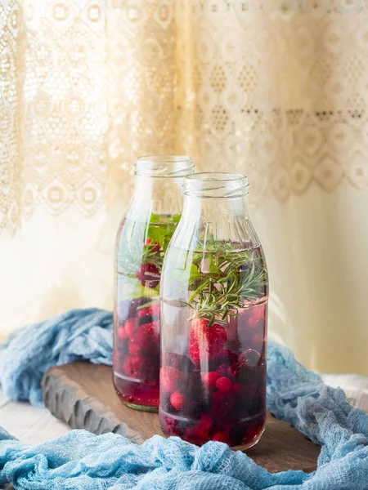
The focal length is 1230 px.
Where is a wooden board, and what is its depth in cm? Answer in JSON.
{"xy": [109, 413], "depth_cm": 101.3}
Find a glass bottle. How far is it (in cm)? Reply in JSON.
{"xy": [213, 318], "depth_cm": 91.1}
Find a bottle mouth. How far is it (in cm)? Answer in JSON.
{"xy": [216, 184], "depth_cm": 92.0}
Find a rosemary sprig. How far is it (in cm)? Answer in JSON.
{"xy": [226, 282], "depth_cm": 91.0}
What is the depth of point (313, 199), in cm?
127.2
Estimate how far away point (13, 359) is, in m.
1.133
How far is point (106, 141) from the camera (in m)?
1.245
